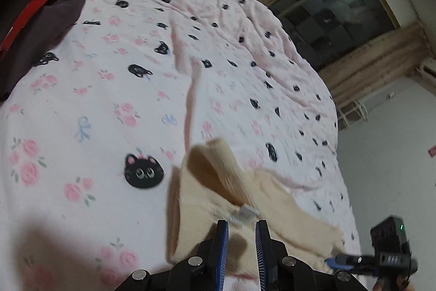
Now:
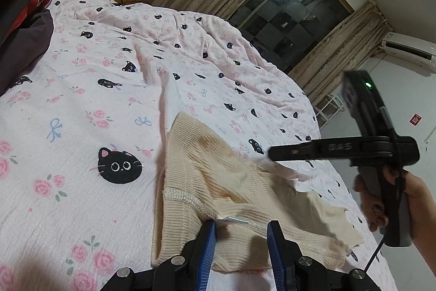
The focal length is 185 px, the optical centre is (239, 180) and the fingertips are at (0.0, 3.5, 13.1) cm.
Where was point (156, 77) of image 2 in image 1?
[188, 67]
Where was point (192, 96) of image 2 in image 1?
[220, 89]
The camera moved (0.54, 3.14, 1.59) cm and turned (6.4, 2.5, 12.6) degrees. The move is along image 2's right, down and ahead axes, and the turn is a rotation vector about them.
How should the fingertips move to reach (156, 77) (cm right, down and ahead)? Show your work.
Same point in image 1: (188, 67)
Lens distortion: too large to triangulate
Depth ≈ 21.7 cm
Right of the camera ≈ -11.9 cm
Down from the camera ≈ -14.7 cm
Offset = (right, down, depth) - fingertips = (-11.9, -14.7, 21.7) - (0.0, 3.5, 13.1) = (-11.9, -18.2, 8.6) cm
If I closed now, would that point be between the fingertips? no
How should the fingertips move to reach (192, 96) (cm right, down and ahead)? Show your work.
Same point in image 1: (220, 89)
Lens distortion: large, but it mostly cancels out here
Corrected for the turn = (220, 89) rotated by (-6.4, -2.5, -12.6) degrees = (196, 120)
Shift in y = 120 - 96 = 24 px
Pixels from centre = 120 - 180 = -60 px
Depth = (focal length × move down - pixels from centre × move ahead) / shift = (185 × 3.14 - (-60) × 1.59) / 24 = (580.9 - (-95.4)) / 24 = 676.3 / 24 = 28.2 cm
Right of the camera ≈ -7.8 cm
Down from the camera ≈ -14.0 cm
Offset = (right, down, depth) - fingertips = (-7.8, -14.0, 28.2) - (0.0, 3.5, 13.1) = (-7.8, -17.5, 15.1) cm
If I closed now, would that point be between the fingertips? no
